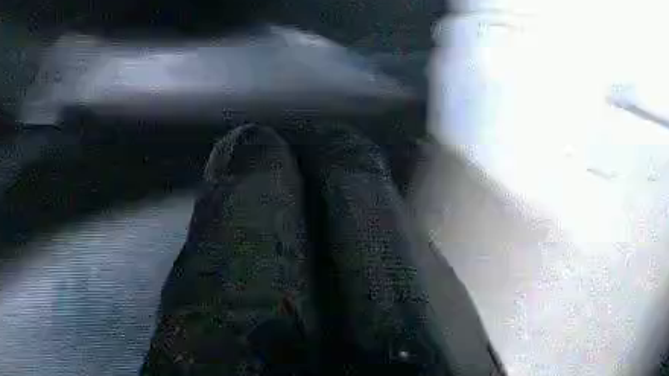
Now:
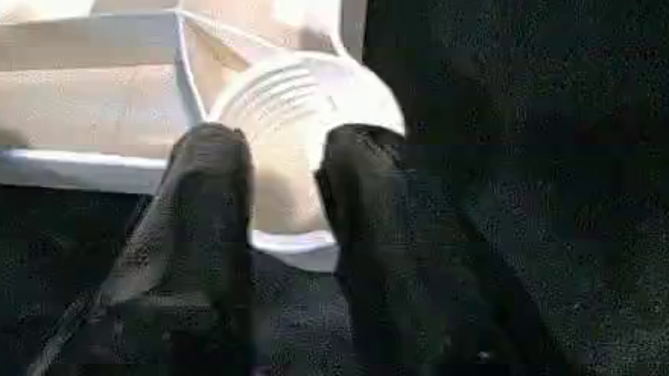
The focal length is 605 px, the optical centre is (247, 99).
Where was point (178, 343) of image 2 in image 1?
on the gripper
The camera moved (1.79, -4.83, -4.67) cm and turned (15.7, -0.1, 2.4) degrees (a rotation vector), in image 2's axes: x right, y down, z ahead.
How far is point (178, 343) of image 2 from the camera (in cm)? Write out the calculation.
Same point in image 1: it moves with the camera, so can't triangulate
Estimated depth ~ 6.3 cm
